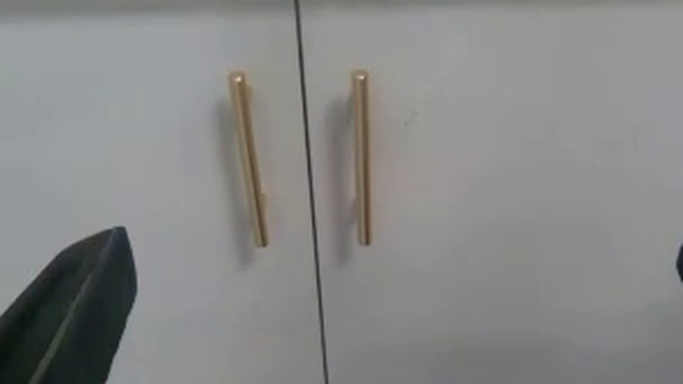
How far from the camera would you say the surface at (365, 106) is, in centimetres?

Approx. 50.4 centimetres.

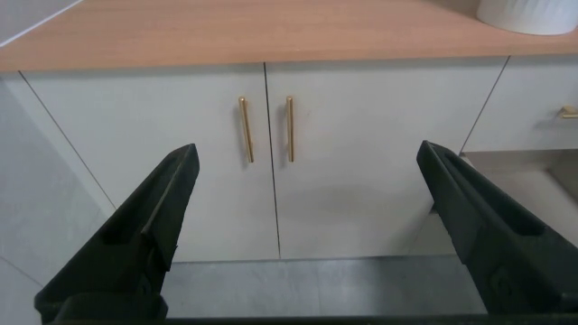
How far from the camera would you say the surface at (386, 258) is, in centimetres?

Approx. 107.0 centimetres.

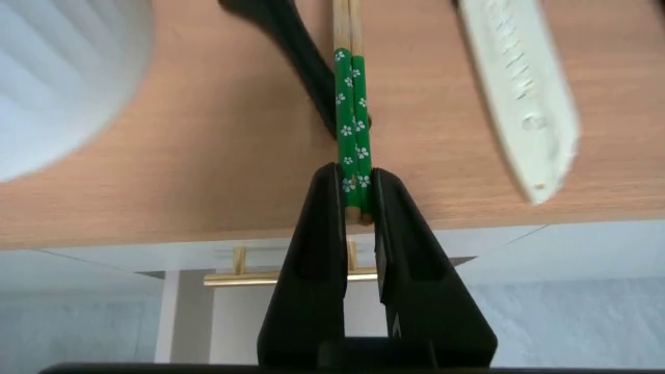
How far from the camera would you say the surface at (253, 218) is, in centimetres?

Approx. 18.9 centimetres.

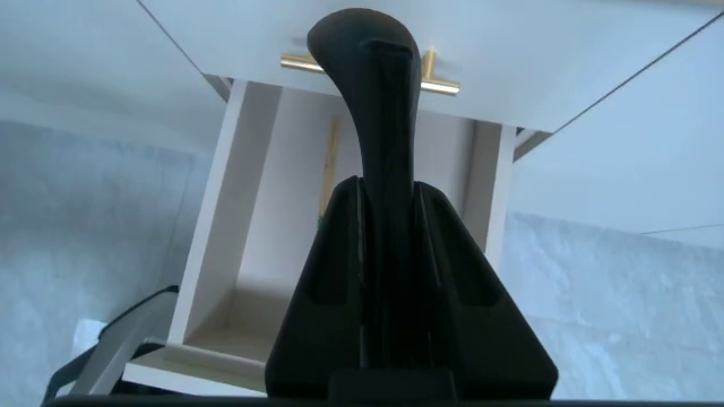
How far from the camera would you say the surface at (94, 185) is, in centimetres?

Approx. 100.9 centimetres.

